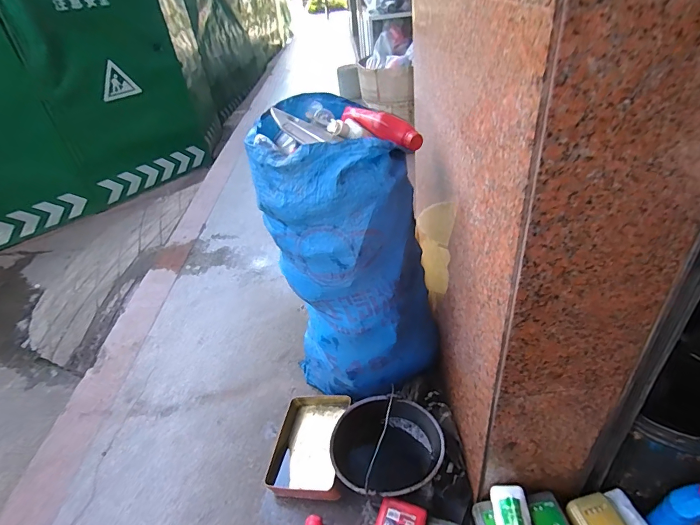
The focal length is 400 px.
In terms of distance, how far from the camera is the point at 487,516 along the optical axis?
0.890m

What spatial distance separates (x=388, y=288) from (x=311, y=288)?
7.43 inches

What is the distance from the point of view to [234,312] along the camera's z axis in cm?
180.4

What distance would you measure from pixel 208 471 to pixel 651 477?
3.753 ft

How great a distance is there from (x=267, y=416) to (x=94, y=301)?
53.67 inches

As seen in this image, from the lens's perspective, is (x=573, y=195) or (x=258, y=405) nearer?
(x=573, y=195)

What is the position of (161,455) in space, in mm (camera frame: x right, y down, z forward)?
(-585, 599, 1276)

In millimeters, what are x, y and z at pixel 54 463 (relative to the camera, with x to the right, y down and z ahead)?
(-924, 628, 1292)

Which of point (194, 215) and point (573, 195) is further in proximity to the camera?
point (194, 215)

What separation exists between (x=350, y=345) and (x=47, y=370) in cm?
169.1

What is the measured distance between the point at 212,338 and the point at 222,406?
0.365 metres

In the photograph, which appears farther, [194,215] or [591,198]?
[194,215]

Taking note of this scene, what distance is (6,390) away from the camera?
187.9 cm

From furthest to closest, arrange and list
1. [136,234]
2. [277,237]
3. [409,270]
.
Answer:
[136,234], [409,270], [277,237]

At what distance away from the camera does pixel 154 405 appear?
1.435 metres

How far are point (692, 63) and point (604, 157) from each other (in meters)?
0.111

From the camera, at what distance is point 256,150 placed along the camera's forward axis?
35.08 inches

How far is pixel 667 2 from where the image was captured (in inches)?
14.17

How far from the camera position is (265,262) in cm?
206.8

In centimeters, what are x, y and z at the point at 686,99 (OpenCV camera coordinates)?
(35.5, -17.2, 41.3)

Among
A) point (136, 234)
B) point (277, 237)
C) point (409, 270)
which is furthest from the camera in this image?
point (136, 234)

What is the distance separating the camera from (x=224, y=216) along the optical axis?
2577 millimetres

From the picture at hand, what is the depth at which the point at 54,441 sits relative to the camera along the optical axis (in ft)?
4.418
